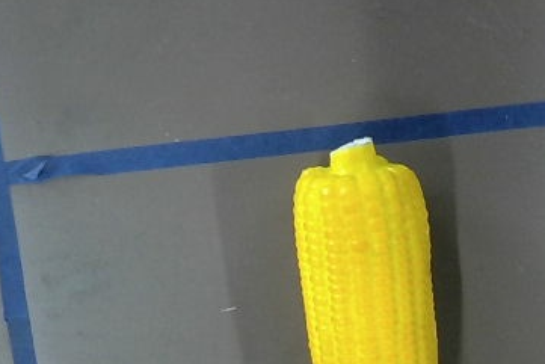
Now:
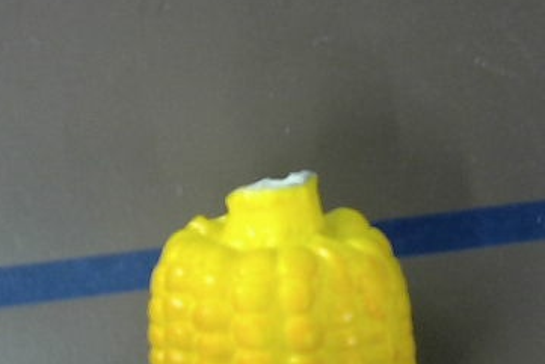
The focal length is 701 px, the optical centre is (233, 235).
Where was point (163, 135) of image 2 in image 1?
[279, 62]
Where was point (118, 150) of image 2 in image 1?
[251, 71]
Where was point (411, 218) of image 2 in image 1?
[428, 115]
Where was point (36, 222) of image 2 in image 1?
[201, 115]
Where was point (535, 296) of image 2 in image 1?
[503, 166]
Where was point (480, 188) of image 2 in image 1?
[470, 97]
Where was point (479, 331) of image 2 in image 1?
[468, 187]
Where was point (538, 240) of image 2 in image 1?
[506, 130]
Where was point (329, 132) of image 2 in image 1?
[379, 61]
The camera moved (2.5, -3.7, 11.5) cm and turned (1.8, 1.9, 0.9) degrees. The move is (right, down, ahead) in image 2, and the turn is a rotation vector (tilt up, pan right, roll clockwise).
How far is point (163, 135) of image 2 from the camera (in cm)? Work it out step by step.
Match in image 1: (279, 62)
Lens distortion: small
Corrected for the turn = (279, 62) rotated by (-1.8, -1.9, -0.9) degrees = (253, 85)
Disparity in x = 253 − 163 = 90 px
Pixels from centre = 253 − 233 = 20 px
Depth = (focal length × move right − pixels from centre × move ahead) ÷ disparity = (701 × 2.5 − 20 × 11.5) ÷ 90 = (1752.5 − 230) ÷ 90 = 1522.5 ÷ 90 = 16.9 cm
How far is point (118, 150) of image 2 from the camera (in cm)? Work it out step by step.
Match in image 1: (251, 71)
Lens distortion: small
Corrected for the turn = (251, 71) rotated by (-1.8, -1.9, -0.9) degrees = (225, 94)
Disparity in x = 225 − 118 = 107 px
Pixels from centre = 225 − 233 = -8 px
Depth = (focal length × move right − pixels from centre × move ahead) ÷ disparity = (701 × 2.5 − (-8) × 11.5) ÷ 107 = (1752.5 − (-92)) ÷ 107 = 1844.5 ÷ 107 = 17.2 cm
